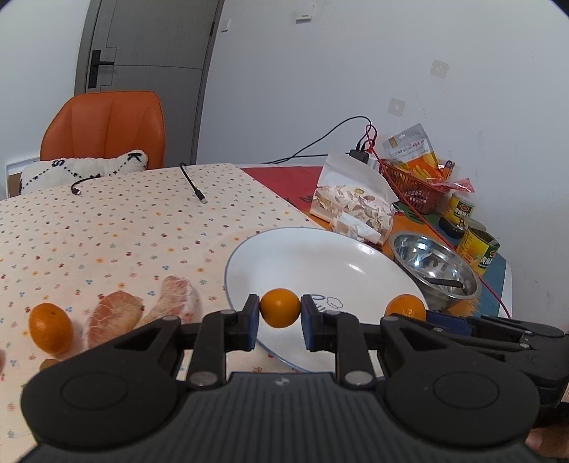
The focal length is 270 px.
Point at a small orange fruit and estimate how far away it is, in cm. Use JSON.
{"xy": [279, 304], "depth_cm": 14.0}
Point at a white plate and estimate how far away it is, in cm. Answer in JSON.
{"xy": [344, 274], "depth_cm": 30.7}
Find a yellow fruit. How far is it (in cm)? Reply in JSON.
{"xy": [405, 304], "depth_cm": 18.4}
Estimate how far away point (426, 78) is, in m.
0.617
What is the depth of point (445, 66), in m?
0.555
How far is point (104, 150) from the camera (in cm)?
72.5
